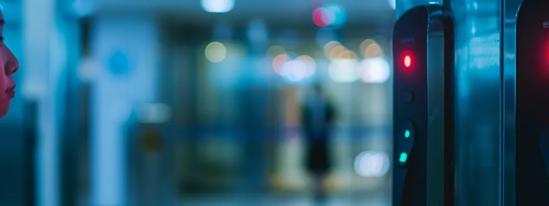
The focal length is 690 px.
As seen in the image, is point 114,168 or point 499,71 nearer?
point 499,71

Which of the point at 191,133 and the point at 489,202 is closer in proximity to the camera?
the point at 489,202

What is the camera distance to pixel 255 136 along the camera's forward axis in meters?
10.6

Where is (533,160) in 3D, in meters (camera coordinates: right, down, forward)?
(0.55, 0.12, 1.53)

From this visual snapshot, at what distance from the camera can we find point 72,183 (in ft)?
16.7

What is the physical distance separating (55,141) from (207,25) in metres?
6.01

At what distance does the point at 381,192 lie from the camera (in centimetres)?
1075

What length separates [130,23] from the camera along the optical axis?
31.4 ft

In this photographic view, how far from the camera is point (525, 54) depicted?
152 centimetres

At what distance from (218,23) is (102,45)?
1.96 meters

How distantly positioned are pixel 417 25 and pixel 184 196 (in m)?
9.41

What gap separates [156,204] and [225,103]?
201 centimetres

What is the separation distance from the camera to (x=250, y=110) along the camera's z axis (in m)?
10.7

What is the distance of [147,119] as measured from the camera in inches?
374

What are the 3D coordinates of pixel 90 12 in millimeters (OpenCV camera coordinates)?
(-2511, -1230, 9206)

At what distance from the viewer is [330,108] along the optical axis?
9.49 m

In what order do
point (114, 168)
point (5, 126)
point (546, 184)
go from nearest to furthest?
point (546, 184), point (5, 126), point (114, 168)

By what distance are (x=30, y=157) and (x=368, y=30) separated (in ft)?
22.2

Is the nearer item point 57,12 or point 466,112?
point 466,112

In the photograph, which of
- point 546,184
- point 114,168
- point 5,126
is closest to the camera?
point 546,184

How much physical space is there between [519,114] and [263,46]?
30.1 feet

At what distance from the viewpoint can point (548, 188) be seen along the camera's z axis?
4.97 ft

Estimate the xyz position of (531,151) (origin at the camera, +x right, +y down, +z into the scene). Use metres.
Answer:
(0.55, 0.10, 1.52)
